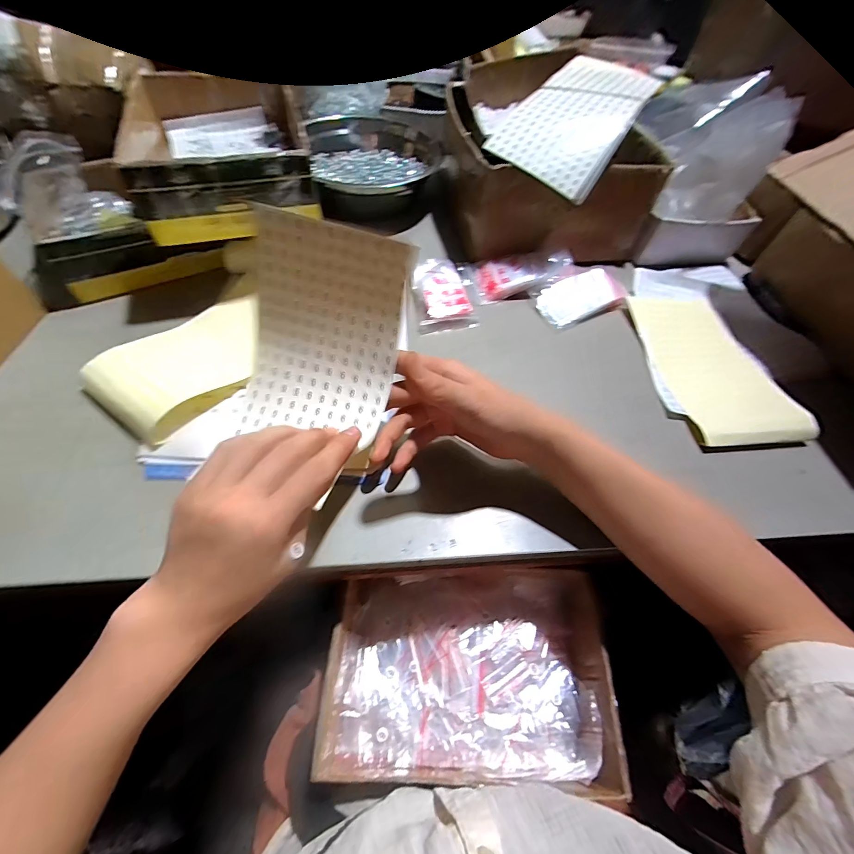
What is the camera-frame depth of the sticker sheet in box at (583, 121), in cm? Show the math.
Edges: (618, 63), (539, 181)
True span across the view ≈ 18.0 cm
Apparent span = √((618 - 539)² + (181 - 63)²) = 142 px
Focal length ≈ 370 px
Distance from the camera = focal length · true span / apparent span = 370 · 18.0 / 142 = 46.9 cm
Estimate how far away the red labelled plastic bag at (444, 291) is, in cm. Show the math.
Edges: (435, 258), (448, 330)
True span across the view ≈ 9.3 cm
Apparent span = √((448 - 435)² + (330 - 258)²) = 73 px
Distance from the camera = focal length · true span / apparent span = 370 · 9.3 / 73 = 47.1 cm
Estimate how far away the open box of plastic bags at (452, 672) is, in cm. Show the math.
Edges: (312, 749), (625, 747)
True span across the view ≈ 30.1 cm
Apparent span = √((625 - 312)² + (749 - 747)²) = 313 px
Distance from the camera = focal length · true span / apparent span = 370 · 30.1 / 313 = 35.6 cm
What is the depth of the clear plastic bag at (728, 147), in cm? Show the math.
Edges: (635, 124), (795, 124)
True span across the view ≈ 25.5 cm
Apparent span = 795 - 635 = 160 px
Distance from the camera = focal length · true span / apparent span = 370 · 25.5 / 160 = 59.0 cm
